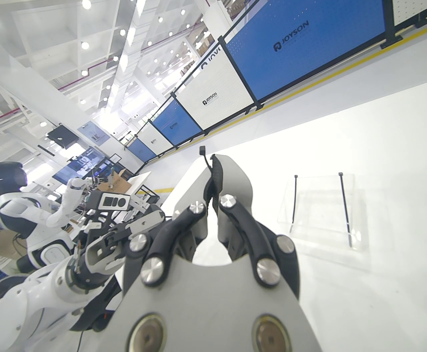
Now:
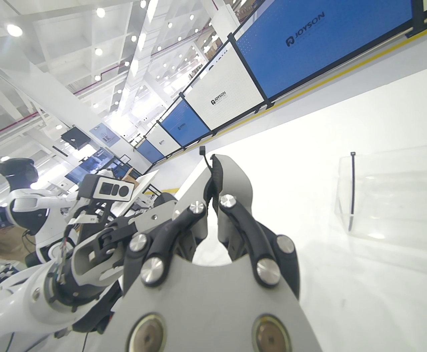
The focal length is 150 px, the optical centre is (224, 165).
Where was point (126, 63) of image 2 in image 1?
[115, 58]
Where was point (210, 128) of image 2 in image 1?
[202, 128]
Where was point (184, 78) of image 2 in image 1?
[176, 74]
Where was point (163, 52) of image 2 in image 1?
[154, 48]
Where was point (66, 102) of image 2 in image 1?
[51, 99]
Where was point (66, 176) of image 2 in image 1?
[53, 176]
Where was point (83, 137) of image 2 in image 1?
[70, 136]
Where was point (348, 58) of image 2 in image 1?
[332, 65]
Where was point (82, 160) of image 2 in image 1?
[71, 160]
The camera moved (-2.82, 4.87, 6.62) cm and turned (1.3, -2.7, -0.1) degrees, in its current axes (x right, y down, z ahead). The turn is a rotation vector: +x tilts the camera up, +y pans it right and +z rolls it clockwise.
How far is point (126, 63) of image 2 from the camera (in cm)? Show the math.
Match in image 1: (115, 58)
Lens distortion: small
With the camera's turn undone = (115, 58) rotated by (-1.3, 2.7, 0.1) degrees = (127, 66)
Disparity in y = 66 - 63 = 3 px, too small to triangulate
Depth ≈ 432.0 cm
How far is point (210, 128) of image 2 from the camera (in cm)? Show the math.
Match in image 1: (202, 128)
Lens distortion: small
With the camera's turn undone = (202, 128) rotated by (-1.3, 2.7, 0.1) degrees = (209, 132)
Disparity in y = 132 - 128 = 4 px, too small to triangulate
Depth ≈ 312.3 cm
